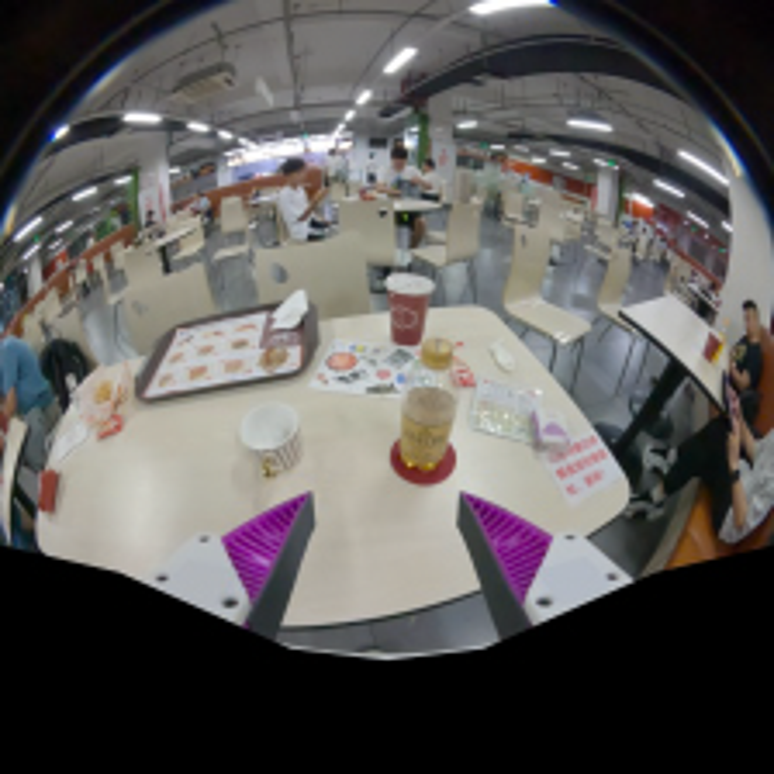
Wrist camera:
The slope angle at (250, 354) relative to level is 2 degrees.
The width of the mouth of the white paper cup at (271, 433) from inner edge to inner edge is 7.3 centimetres.
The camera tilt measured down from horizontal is 42 degrees.
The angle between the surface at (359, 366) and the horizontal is 1 degree.
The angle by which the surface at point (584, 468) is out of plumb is 89 degrees.
